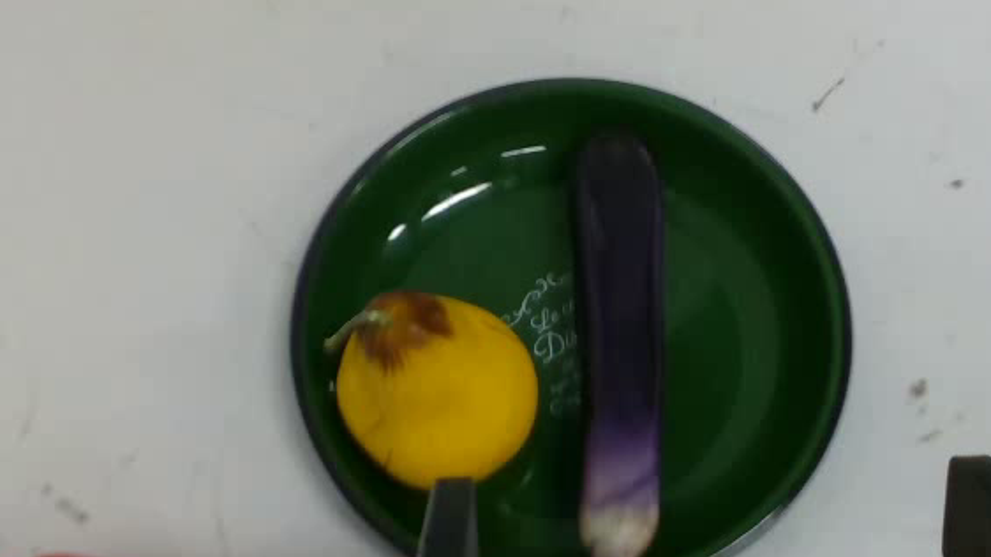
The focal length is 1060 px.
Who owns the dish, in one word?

Unknown

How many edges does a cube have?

Twelve edges

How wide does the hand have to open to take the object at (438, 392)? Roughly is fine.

0.07 metres

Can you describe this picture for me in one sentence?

A round yellow item with a brown patch and a stem lies beside a long dark purple eggplant in a shiny green dish on a marked white surface.

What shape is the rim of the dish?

Round, like a circle

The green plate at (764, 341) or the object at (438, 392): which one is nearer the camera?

The object at (438, 392)

